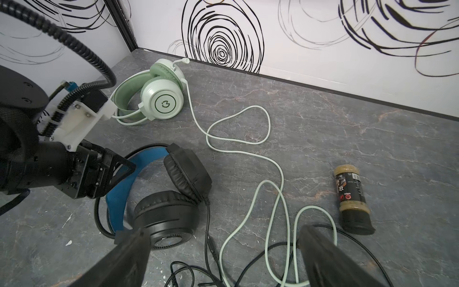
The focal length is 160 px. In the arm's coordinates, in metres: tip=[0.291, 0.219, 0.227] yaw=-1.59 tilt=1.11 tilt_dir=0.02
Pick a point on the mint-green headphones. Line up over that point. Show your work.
Mint-green headphones: pixel (161, 97)
Spot straight below the gripper: (233, 256)
Offset right in the picture ≈ -0.158 m
Offset up in the picture ≈ 0.297 m
Picture right, in the arm's axes = (cos(yaw), sin(yaw)) = (cos(-1.59), sin(-1.59)) = (-0.019, -1.000)
Picture up, in the arm's axes = (-sin(yaw), cos(yaw)) = (1.000, -0.019)
Move = offset right × picture right + offset up × picture up = -0.158 × (-0.019, -1.000) + 0.297 × (1.000, -0.019) = (0.300, 0.152) m
New position = tip + move = (0.291, 0.219) + (0.300, 0.152) = (0.591, 0.371) m
Length of the move = √(0.300² + 0.152²) = 0.336 m
Lined up to begin with (within 0.02 m)? 0.336 ≥ 0.02, so no
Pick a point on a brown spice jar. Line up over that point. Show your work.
Brown spice jar: pixel (352, 198)
Spot straight below the gripper: (233, 256)
Offset right in the picture ≈ 0.204 m
Offset up in the picture ≈ 0.071 m
Picture right, in the arm's axes = (cos(yaw), sin(yaw)) = (cos(-1.59), sin(-1.59)) = (-0.019, -1.000)
Picture up, in the arm's axes = (-sin(yaw), cos(yaw)) = (1.000, -0.019)
Move = offset right × picture right + offset up × picture up = 0.204 × (-0.019, -1.000) + 0.071 × (1.000, -0.019) = (0.067, -0.205) m
New position = tip + move = (0.291, 0.219) + (0.067, -0.205) = (0.358, 0.014) m
Length of the move = √(0.067² + (-0.205)²) = 0.216 m
Lined up to begin with (within 0.02 m)? 0.216 ≥ 0.02, so no
